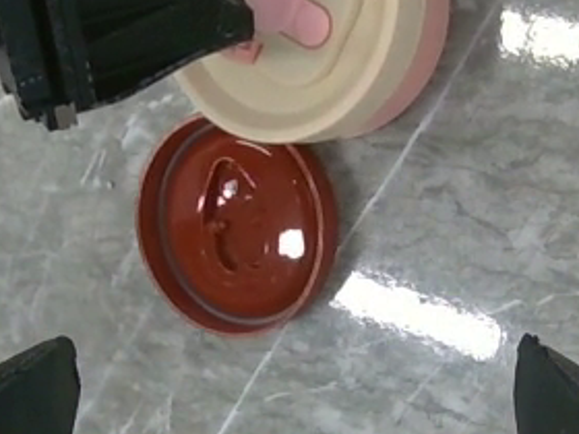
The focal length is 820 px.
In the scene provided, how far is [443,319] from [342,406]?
74 mm

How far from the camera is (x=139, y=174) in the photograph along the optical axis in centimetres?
46.8

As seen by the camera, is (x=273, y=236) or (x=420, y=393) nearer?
(x=420, y=393)

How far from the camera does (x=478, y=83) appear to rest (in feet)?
1.18

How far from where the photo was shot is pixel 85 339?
1.646 feet

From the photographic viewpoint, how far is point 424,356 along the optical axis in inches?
15.14

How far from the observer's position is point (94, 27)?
0.928 feet

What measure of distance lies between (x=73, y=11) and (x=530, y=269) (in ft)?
0.71

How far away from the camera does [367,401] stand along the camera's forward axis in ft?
1.32

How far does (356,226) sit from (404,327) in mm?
54

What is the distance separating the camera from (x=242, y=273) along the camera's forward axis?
42.5 centimetres

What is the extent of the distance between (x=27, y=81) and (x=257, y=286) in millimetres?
188

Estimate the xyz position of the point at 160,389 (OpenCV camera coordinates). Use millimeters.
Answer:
(-75, 101, 473)

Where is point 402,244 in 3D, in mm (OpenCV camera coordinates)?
(54, 14, 387)

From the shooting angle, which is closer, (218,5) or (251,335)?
(218,5)

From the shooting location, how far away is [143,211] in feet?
1.44
